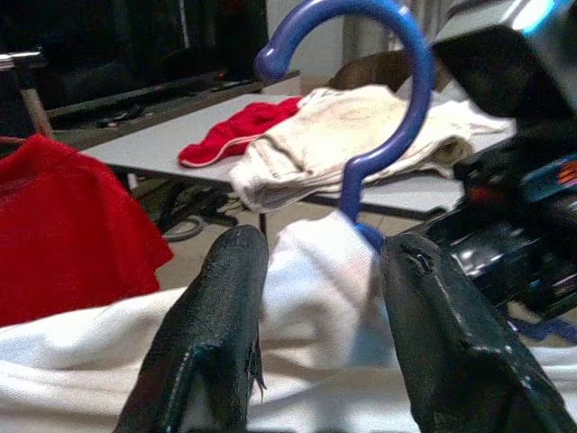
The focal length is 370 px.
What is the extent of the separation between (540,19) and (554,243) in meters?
0.068

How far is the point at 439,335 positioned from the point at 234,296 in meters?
0.038

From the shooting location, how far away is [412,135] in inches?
4.44

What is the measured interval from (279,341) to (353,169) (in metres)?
0.056

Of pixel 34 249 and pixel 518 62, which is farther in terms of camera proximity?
pixel 34 249

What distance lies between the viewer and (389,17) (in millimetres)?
100

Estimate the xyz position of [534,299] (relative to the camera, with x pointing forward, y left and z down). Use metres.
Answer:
(0.126, -0.084, 0.028)

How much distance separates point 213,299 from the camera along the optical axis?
0.068 meters

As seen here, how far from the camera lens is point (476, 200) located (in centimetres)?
12.8

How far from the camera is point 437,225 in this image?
0.129 m

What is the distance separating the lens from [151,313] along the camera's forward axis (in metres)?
0.106

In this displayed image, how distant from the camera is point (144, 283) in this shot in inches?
25.78

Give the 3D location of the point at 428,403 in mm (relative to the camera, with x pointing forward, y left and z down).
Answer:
(68, -25, 34)

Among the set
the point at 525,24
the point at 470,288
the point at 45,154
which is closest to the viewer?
the point at 470,288

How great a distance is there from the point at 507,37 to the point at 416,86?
2.5cm

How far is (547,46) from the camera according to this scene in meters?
0.094

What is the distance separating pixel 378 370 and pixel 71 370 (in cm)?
9.2

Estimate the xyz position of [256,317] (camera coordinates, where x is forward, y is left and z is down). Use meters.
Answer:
(0.080, 0.008, 0.021)

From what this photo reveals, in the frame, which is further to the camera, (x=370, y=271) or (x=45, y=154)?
(x=45, y=154)

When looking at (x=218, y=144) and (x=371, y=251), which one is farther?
(x=218, y=144)

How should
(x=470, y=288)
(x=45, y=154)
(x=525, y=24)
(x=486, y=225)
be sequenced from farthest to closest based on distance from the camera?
1. (x=45, y=154)
2. (x=486, y=225)
3. (x=525, y=24)
4. (x=470, y=288)

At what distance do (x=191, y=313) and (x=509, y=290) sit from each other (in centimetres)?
10.4

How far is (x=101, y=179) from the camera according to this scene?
57.1 centimetres
